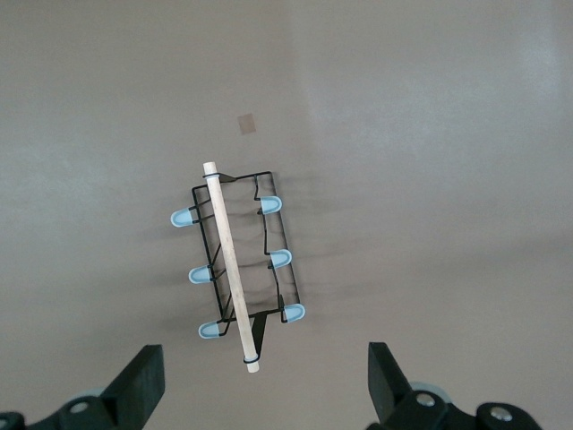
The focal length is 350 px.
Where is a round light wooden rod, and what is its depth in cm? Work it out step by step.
Position in the image: (211, 176)
Endpoints: (209, 162), (254, 372)
Span in the image = √((254 − 209)² + (372 − 162)²) = 215 px
Physical span ≈ 24.6 cm
Depth = focal length × physical span ÷ span in the image = 350 × 24.6 ÷ 215 = 40.0 cm
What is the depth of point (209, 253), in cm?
57.0
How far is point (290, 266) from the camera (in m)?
0.575
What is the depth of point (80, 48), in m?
0.542
